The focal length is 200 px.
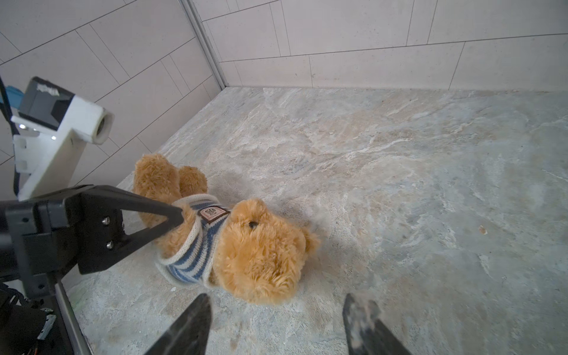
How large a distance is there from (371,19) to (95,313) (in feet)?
2.471

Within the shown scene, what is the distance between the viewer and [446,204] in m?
0.280

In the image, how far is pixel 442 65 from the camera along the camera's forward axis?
41.5cm

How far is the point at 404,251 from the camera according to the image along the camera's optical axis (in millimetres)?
260

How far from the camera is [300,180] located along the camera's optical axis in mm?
385

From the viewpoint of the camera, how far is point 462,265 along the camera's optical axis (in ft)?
0.768

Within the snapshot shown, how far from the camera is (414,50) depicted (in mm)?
426

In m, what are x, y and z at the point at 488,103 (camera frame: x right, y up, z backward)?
(0.388, 0.148, -0.361)

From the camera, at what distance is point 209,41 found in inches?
28.16

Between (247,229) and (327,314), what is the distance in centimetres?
14.4

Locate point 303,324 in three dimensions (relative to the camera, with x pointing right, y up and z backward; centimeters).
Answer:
(3.7, -15.3, -24.6)

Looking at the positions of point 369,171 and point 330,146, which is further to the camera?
point 330,146

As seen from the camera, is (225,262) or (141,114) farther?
(141,114)

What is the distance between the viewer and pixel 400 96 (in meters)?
0.444

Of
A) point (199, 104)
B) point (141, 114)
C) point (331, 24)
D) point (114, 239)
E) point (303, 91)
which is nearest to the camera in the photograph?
point (114, 239)

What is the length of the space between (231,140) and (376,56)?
0.400m

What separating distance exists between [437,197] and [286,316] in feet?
0.868
